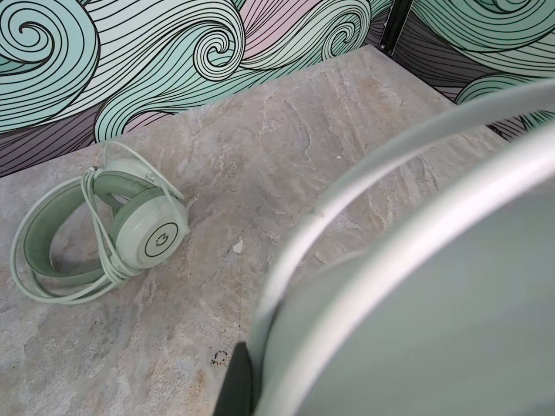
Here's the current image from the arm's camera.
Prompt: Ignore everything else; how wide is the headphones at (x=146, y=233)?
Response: 25 cm

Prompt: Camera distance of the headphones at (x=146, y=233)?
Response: 36 cm

